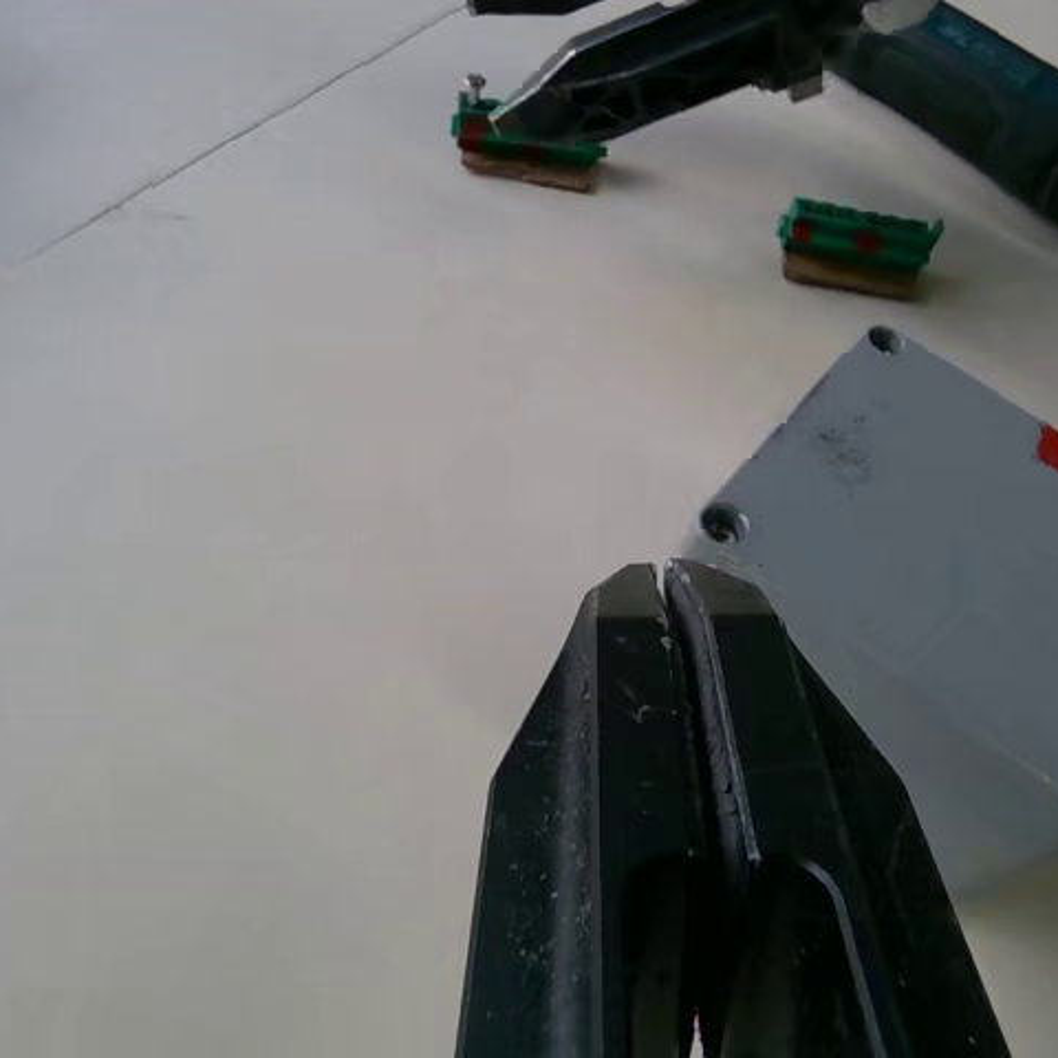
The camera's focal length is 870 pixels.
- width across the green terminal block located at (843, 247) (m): 0.022
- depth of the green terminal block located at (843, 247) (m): 0.261
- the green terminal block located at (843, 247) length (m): 0.047
